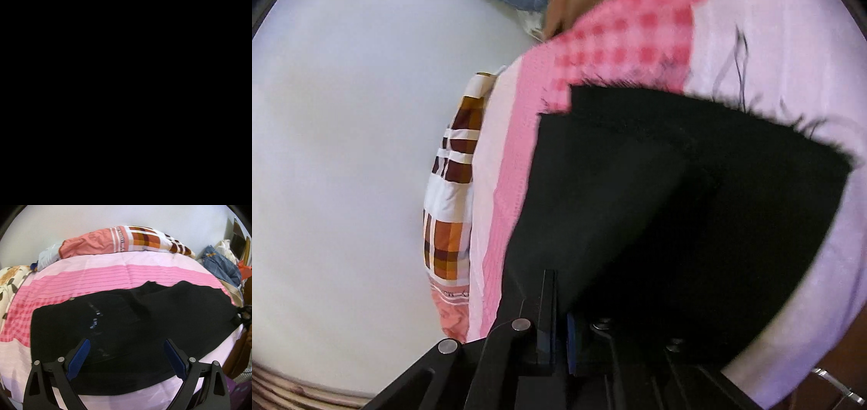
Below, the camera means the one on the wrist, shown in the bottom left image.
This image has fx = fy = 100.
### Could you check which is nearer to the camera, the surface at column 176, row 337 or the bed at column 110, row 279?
The surface at column 176, row 337 is nearer.

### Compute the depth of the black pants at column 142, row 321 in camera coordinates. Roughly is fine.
Its depth is about 18 cm.

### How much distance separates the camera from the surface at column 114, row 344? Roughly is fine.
It's roughly 15 cm from the lens.

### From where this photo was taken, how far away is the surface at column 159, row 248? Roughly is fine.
Estimated at 45 cm.

